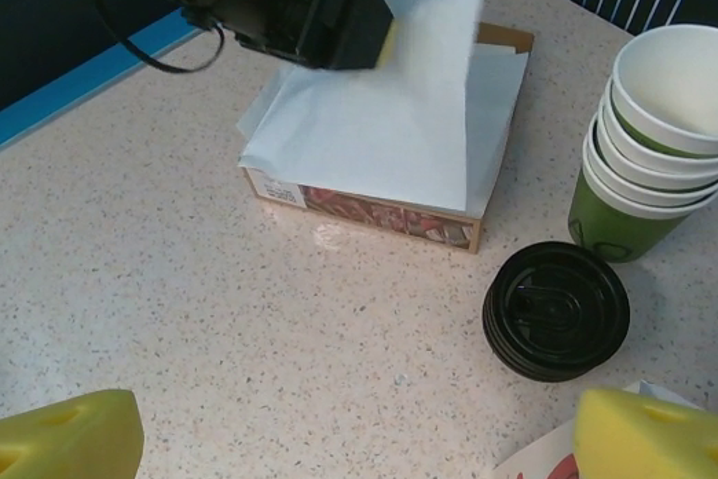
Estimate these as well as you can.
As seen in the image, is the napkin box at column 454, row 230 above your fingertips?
yes
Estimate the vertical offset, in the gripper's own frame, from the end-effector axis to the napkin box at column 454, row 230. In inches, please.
down by 5.0
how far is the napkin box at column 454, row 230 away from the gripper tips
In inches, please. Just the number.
13.6
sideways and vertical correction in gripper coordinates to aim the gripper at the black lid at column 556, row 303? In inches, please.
right by 5.7, then down by 5.9
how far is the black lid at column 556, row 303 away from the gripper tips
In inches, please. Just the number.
12.6
